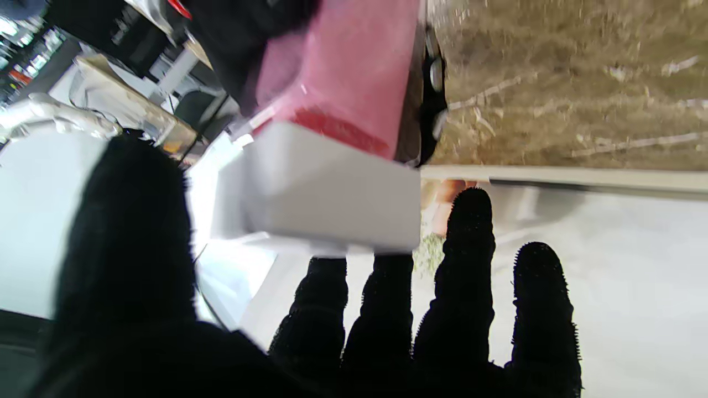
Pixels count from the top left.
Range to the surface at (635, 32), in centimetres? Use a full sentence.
The surface at (635, 32) sits 28.7cm from the camera.
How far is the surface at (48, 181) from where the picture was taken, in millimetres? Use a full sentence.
The camera sees the surface at (48, 181) at a depth of 2724mm.
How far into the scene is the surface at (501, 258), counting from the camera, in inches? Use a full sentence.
The camera is separated from the surface at (501, 258) by 24.4in.
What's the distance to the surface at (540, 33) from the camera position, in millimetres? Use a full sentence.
The camera is separated from the surface at (540, 33) by 329mm.
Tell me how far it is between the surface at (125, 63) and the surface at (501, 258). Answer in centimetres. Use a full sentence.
The surface at (501, 258) lies at a distance from the surface at (125, 63) of about 269.5cm.
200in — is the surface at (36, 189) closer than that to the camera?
yes
